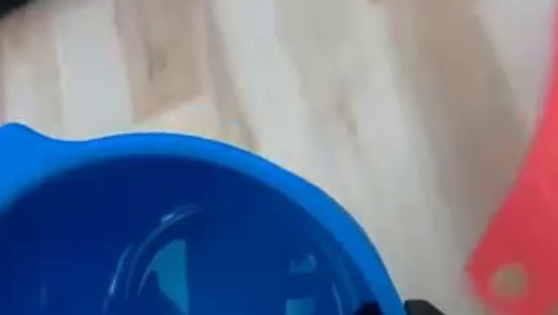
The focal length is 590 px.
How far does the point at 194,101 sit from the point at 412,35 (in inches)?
4.30

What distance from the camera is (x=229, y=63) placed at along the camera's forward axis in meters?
0.295

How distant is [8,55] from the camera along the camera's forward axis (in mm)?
372

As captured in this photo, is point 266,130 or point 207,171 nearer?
point 207,171

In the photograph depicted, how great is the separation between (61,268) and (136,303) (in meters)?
0.020

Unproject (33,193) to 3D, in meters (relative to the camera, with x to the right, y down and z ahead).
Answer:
(-0.039, 0.006, 0.099)

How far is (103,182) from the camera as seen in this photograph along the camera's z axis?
10.6 centimetres

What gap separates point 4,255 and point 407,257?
15.6 centimetres

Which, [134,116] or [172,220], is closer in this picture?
[172,220]

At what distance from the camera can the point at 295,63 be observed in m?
0.277

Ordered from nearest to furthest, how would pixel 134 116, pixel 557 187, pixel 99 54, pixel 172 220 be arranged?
pixel 172 220 < pixel 557 187 < pixel 134 116 < pixel 99 54

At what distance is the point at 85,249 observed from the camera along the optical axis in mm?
120

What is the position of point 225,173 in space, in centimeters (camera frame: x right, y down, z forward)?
(-0.9, 0.3, 10.5)

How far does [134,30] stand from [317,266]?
0.238 meters

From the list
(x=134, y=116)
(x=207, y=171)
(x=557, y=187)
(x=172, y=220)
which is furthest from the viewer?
(x=134, y=116)

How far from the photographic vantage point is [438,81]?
24.2 centimetres

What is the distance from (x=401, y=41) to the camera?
0.256m

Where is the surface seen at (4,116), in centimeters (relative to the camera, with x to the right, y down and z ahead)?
(-15.5, -2.2, 35.8)

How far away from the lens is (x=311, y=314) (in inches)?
4.95

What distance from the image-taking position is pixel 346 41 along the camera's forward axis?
26.8 cm

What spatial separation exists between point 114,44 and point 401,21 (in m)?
0.159

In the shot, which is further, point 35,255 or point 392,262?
point 392,262

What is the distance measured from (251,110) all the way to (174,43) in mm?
64
